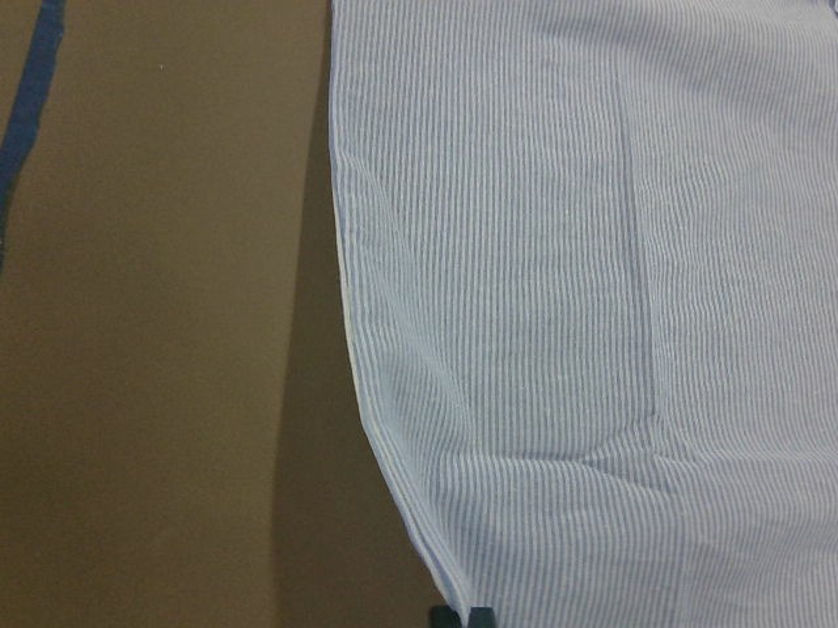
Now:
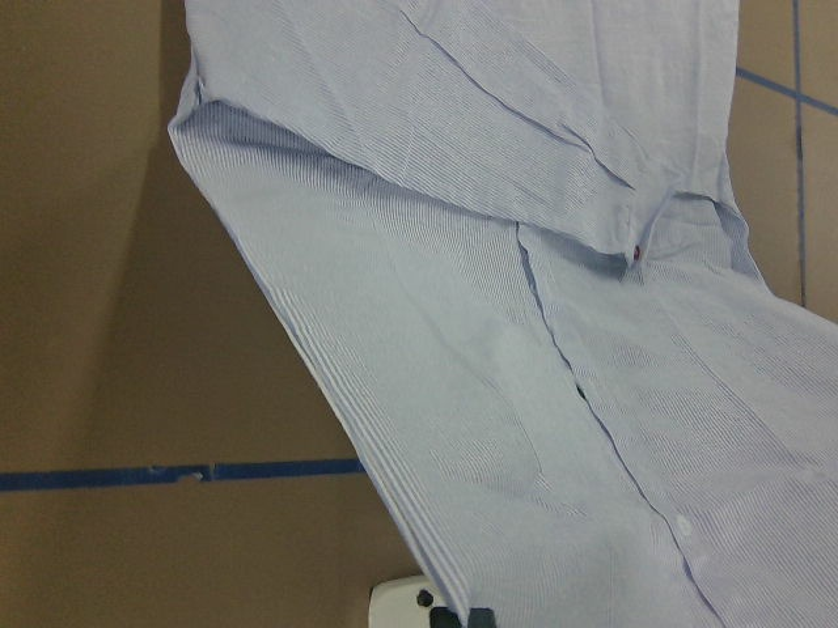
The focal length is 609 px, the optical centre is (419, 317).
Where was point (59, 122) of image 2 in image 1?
[197, 138]
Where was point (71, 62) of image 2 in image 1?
[218, 55]
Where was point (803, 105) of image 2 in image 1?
out of view
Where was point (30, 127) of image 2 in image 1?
[154, 147]
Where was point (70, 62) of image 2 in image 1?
[216, 55]
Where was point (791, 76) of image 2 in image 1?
out of view
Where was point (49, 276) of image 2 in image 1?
[165, 380]
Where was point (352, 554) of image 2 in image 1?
out of view
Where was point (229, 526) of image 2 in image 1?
out of view
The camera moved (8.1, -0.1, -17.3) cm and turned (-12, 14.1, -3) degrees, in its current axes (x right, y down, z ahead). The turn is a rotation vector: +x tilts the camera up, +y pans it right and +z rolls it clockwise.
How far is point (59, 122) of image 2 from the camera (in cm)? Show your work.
Match in image 1: (197, 138)
Lens distortion: small
Corrected for the turn = (197, 138) rotated by (12, -14.1, 3) degrees = (-13, -70)
Shift in y = -70 - 122 = -192 px
Pixels from centre = -70 - 317 = -387 px
Depth = (focal length × move down - pixels from centre × move ahead) / shift = (609 × (-0.1) - (-387) × (-17.3)) / (-192) = (-60.9 - 6695.1) / (-192) = -6756 / (-192) = 35.2 cm
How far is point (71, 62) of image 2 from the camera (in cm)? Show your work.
Match in image 1: (218, 55)
Lens distortion: small
Corrected for the turn = (218, 55) rotated by (12, -14.1, 3) degrees = (11, -183)
Shift in y = -183 - 62 = -245 px
Pixels from centre = -183 - 317 = -500 px
Depth = (focal length × move down - pixels from centre × move ahead) / shift = (609 × (-0.1) - (-500) × (-17.3)) / (-245) = (-60.9 - 8650) / (-245) = -8710.9 / (-245) = 35.6 cm
